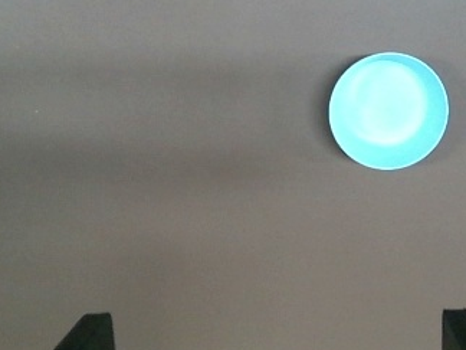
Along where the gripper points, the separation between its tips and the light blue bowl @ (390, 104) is 428 mm.
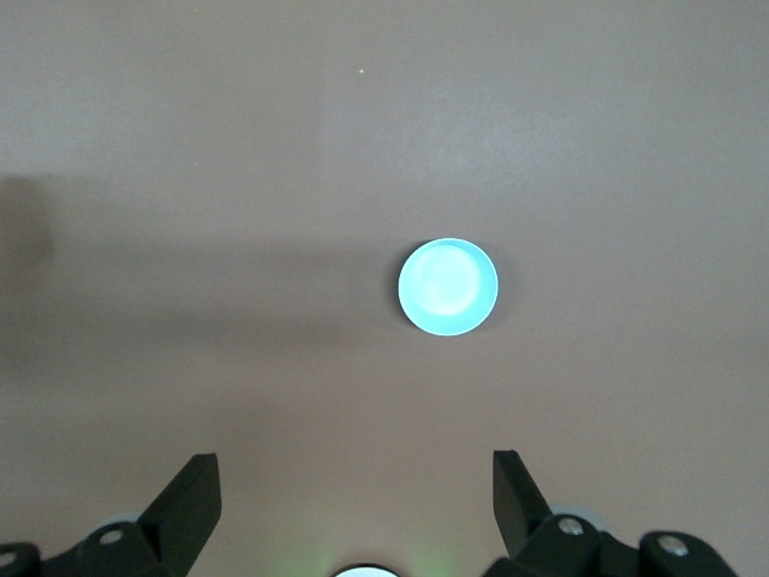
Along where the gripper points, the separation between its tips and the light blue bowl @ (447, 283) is 428 mm.
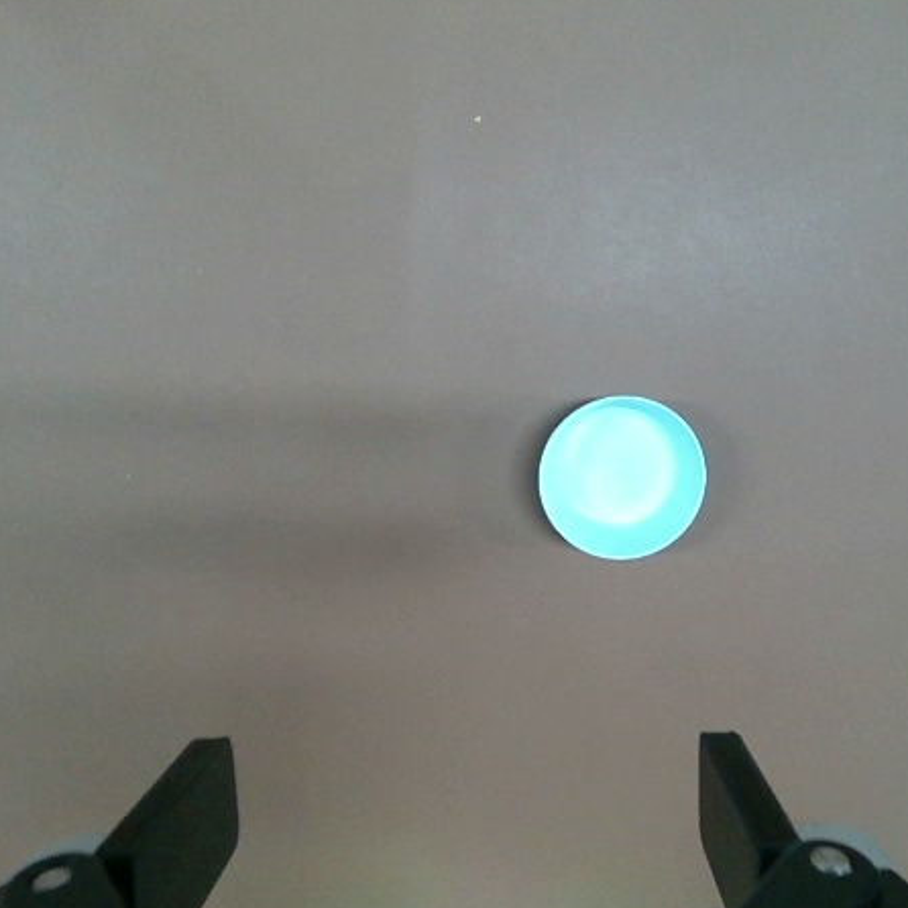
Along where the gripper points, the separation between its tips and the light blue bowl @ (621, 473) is 433 mm.
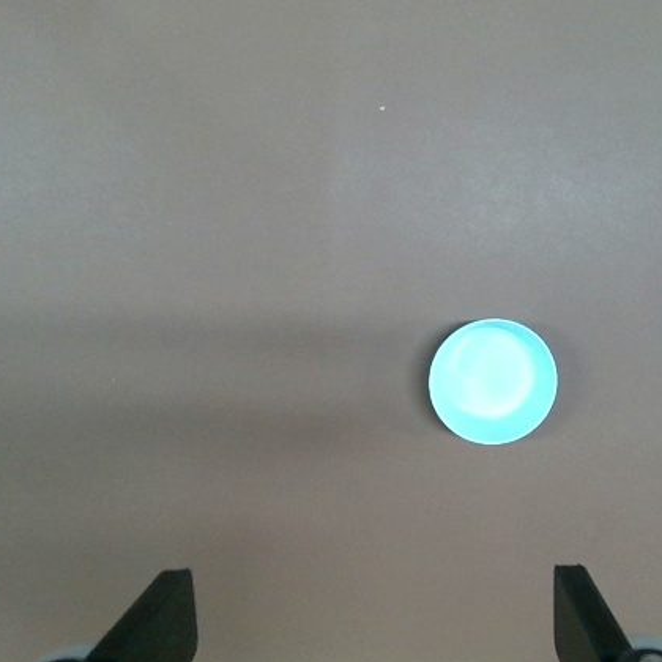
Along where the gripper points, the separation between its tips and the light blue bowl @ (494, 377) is 436 mm.
